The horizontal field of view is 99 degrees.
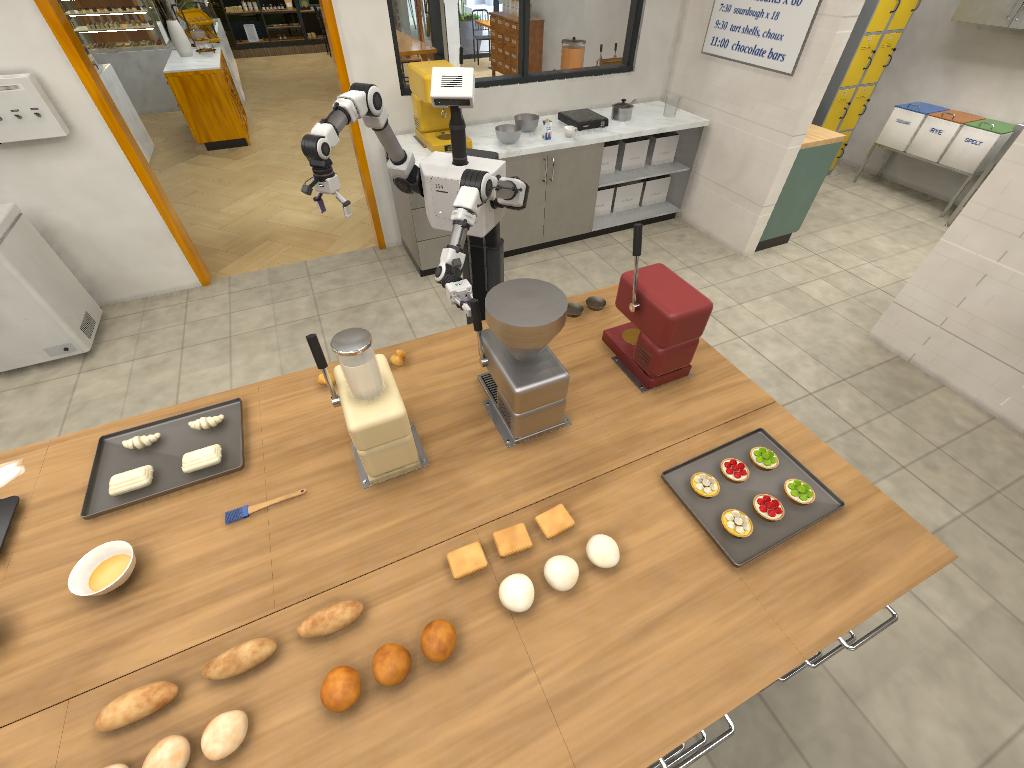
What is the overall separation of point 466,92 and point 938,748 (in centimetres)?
285.9

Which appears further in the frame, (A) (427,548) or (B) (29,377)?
(B) (29,377)

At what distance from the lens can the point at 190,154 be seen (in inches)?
221.67

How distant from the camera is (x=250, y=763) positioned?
83.6cm

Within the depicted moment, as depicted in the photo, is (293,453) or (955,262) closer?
(293,453)

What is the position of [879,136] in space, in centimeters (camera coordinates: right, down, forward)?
(398.0, -268.1, 473.0)

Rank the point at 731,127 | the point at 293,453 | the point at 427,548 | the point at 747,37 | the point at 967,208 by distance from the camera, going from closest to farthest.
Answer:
1. the point at 427,548
2. the point at 293,453
3. the point at 967,208
4. the point at 747,37
5. the point at 731,127

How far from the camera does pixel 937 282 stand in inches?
105.36

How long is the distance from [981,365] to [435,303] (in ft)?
11.551

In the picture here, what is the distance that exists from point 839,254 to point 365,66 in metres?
4.205

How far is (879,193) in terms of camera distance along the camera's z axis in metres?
4.864

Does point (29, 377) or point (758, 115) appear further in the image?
point (758, 115)

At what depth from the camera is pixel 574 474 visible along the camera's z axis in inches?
50.55

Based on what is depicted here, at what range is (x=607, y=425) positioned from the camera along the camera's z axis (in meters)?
1.412

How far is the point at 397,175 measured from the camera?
5.998 feet

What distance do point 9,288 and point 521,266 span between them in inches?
128.82

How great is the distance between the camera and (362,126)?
3283 millimetres

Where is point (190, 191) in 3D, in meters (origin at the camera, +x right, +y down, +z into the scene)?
(-3.557, -2.130, 4.832)

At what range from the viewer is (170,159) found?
5.505 meters

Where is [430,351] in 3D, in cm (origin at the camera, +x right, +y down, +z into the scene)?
(-30.9, -12.3, 165.8)

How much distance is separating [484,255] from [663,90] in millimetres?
3259

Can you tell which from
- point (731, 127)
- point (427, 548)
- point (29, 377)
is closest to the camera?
point (427, 548)

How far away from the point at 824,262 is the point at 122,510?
4.850m
